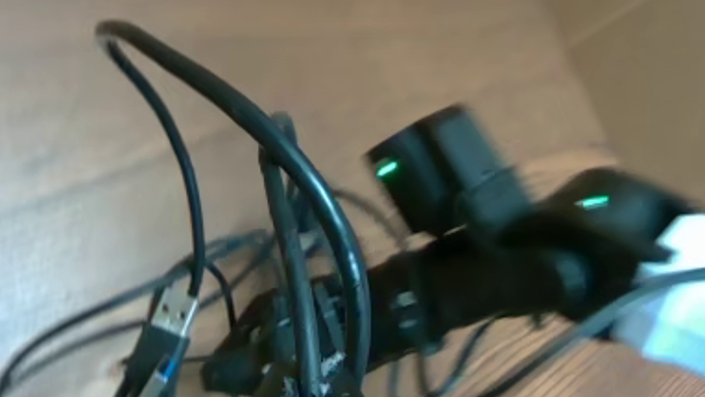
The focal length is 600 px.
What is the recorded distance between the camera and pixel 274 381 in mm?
83

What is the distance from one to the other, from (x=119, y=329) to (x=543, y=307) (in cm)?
28.7

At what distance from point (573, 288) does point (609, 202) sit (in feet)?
0.16

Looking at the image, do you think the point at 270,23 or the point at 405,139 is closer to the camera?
the point at 405,139

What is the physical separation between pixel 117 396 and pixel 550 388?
1.526 feet

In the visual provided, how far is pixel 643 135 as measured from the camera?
2.880 feet

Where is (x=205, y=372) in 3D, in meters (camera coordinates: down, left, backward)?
(0.113, 0.097, -0.391)

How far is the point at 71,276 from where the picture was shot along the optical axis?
16.21 inches

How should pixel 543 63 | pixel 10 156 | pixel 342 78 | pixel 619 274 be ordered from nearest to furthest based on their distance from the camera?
1. pixel 619 274
2. pixel 10 156
3. pixel 342 78
4. pixel 543 63

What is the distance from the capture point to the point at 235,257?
1.612 ft

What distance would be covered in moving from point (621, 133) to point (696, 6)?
19.6cm

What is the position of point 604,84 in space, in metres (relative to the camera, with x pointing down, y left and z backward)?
(-0.170, -0.371, -0.902)

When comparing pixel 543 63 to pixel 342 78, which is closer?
pixel 342 78

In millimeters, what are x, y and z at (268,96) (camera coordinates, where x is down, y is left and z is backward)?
(-97, 81, -567)

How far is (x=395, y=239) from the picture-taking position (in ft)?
1.97

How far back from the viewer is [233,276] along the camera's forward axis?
48.6 centimetres

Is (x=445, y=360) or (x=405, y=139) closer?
(x=405, y=139)

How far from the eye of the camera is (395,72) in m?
0.68

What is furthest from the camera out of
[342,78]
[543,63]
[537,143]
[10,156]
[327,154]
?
[543,63]

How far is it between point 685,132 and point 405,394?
56.7 centimetres

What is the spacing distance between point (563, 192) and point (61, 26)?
15.69 inches

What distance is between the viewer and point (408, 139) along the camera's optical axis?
0.35 m

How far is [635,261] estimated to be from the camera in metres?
0.28
